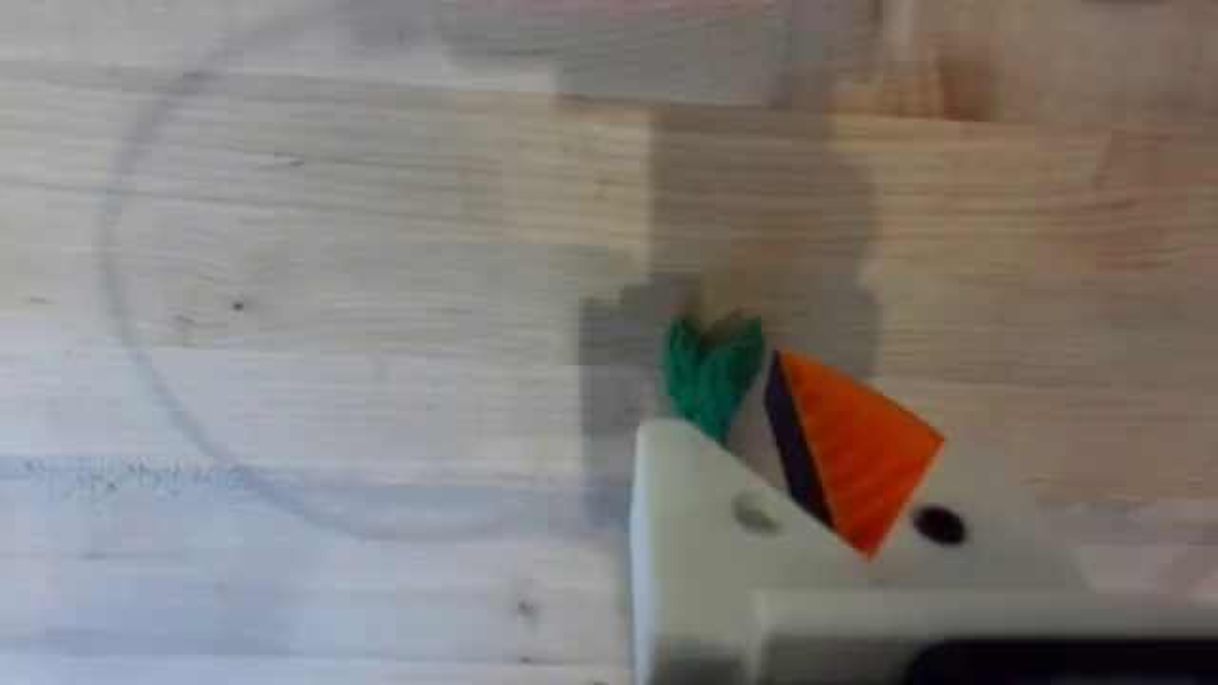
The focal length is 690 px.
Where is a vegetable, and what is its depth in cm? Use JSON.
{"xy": [708, 373], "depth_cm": 23.1}
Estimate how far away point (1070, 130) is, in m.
0.229
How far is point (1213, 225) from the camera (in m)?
0.242
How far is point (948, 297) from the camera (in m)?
0.248
